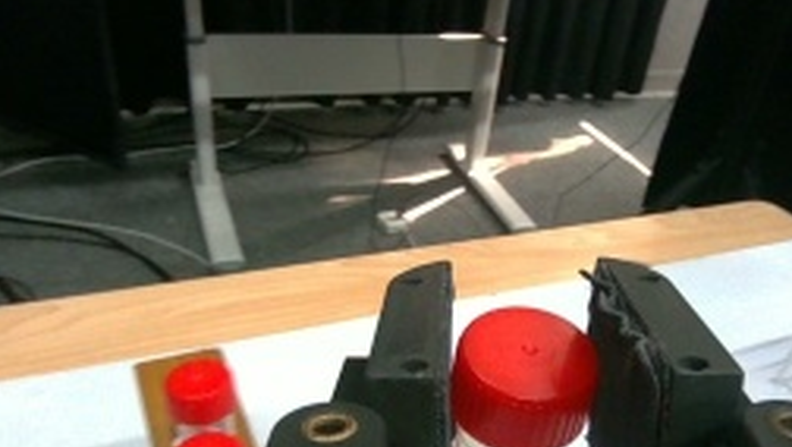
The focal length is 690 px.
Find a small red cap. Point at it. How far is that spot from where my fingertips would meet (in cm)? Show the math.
Where the fingertips would meet: at (516, 342), depth: about 11.4 cm
Small red cap: at (202, 395), depth: about 20.5 cm
Forward = object depth - fingertip depth = 20.5 - 11.4 = 9.1 cm
Right of the fingertips: about -8.7 cm
Down from the fingertips: about 2.2 cm
Total distance = sqrt(forward^2 + right^2 + down^2) = sqrt(9.1^2 + (-8.7)^2 + 2.2^2) = 12.8 cm
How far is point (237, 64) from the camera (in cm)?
160.1
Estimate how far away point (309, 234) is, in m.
1.630
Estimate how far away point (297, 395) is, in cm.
39.0
